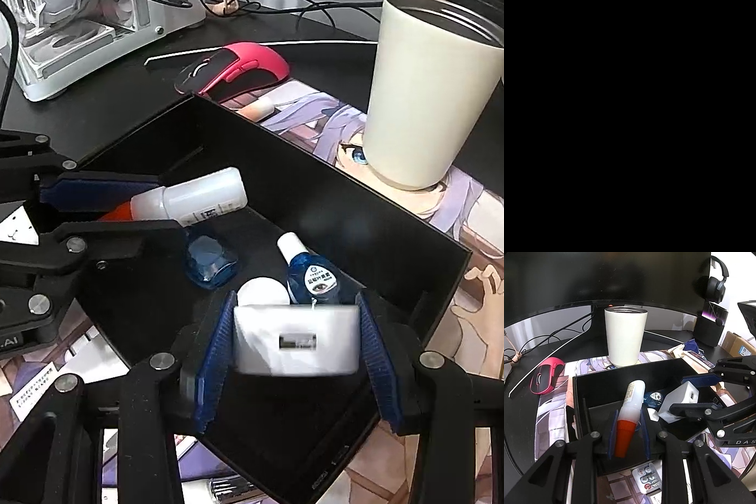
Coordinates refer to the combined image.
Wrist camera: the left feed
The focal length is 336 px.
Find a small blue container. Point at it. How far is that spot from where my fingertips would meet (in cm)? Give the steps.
Where the fingertips would meet: at (299, 308), depth ≈ 12.9 cm
Small blue container: at (211, 264), depth ≈ 18.0 cm
Ahead = object depth − fingertip depth = 18.0 − 12.9 = 5.1 cm
Right of the fingertips ≈ -4.8 cm
Down from the fingertips ≈ -0.9 cm
Total distance = √(ahead² + right² + down²) = √(5.1² + (-4.8)² + (-0.9)²) = 7.1 cm
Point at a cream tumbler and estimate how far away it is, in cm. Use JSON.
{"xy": [429, 97], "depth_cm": 17.1}
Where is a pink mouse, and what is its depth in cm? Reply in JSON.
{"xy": [238, 67], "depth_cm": 28.2}
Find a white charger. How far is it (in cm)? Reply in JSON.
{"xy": [297, 341], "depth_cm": 10.3}
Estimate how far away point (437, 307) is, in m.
0.12
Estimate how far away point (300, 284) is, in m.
0.17
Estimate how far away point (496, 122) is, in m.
0.32
